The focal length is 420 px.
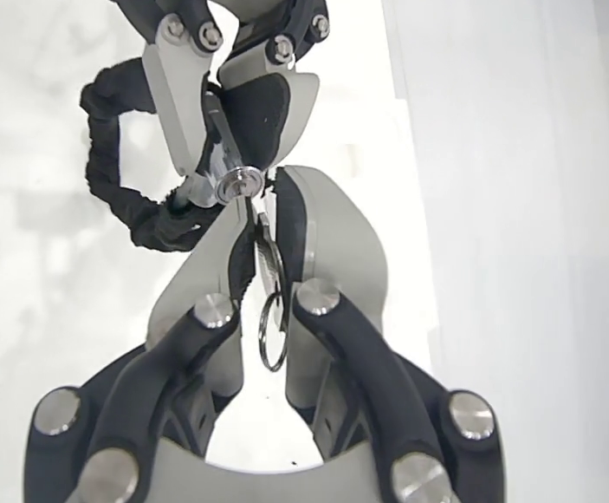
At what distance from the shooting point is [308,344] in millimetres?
84

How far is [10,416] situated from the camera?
362 millimetres

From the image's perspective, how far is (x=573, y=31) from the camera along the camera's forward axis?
1.936 meters

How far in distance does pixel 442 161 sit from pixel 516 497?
57.00 inches

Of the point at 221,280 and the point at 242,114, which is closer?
the point at 221,280

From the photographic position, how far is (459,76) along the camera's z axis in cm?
150.6

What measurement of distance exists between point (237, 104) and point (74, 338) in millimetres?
323

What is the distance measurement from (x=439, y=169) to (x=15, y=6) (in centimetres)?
138.0

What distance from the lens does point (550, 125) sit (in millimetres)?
1850

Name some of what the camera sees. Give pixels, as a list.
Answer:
- key ring [272, 332]

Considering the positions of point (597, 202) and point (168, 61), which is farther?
point (597, 202)

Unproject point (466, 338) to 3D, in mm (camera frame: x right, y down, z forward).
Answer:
(597, 318, 1605)

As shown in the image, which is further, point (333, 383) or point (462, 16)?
point (462, 16)

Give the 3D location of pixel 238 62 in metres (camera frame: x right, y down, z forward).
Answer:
(-0.028, -0.080, 0.162)

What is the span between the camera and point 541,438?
6.265 ft

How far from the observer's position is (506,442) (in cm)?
177.2

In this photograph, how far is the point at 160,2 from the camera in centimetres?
13.0

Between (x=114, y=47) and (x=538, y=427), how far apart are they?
216.7 cm
